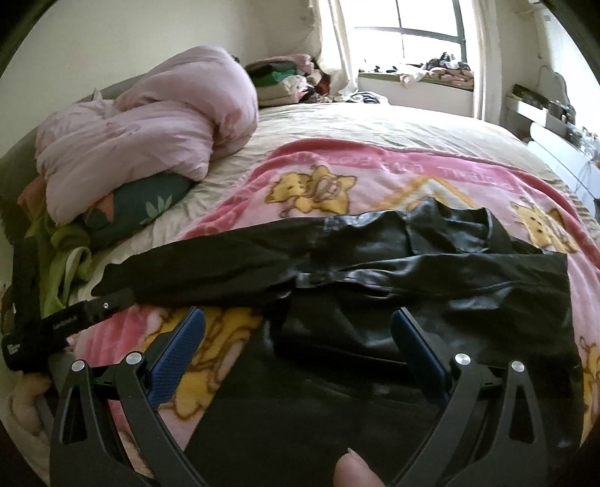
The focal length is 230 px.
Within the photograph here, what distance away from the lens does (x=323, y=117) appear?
113.5cm

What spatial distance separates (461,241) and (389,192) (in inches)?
7.67

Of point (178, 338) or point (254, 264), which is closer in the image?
point (178, 338)

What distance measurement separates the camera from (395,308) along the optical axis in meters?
0.23

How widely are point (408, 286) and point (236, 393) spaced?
0.21 m

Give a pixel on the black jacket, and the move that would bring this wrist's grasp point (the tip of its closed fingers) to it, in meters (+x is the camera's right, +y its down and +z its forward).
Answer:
(412, 299), offset (0.127, 0.023, 0.102)

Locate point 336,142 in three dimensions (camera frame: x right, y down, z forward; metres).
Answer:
(0.118, -0.322, 0.653)

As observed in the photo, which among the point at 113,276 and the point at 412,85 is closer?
the point at 113,276

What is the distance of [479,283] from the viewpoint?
21.7 centimetres

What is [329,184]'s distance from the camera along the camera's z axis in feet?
1.59

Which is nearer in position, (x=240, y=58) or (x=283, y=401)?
(x=283, y=401)

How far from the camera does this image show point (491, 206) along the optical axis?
36.1cm

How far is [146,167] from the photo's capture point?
18.81 inches

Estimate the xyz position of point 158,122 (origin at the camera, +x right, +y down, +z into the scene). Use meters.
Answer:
(-0.367, -0.328, 0.459)

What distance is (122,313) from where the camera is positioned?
295 millimetres

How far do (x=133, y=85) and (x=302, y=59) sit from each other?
5.857 feet

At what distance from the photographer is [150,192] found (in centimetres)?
51.1

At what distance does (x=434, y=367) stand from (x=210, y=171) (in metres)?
0.84
